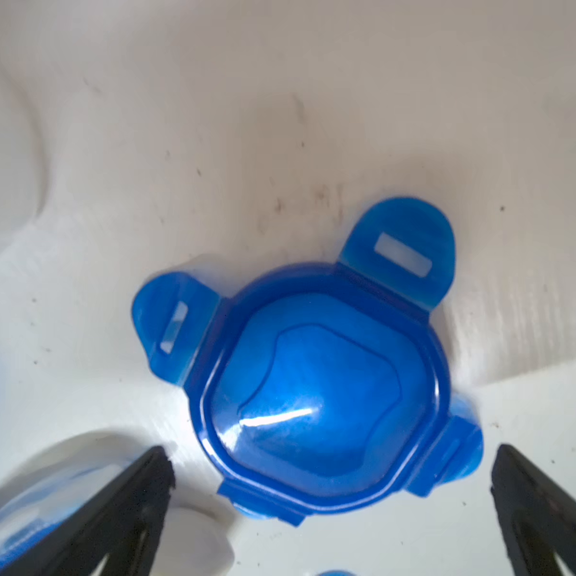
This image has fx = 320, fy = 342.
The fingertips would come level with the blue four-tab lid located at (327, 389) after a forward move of 1.8cm.
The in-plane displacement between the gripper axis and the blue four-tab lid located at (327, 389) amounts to 0.0cm left and 1.1cm up.
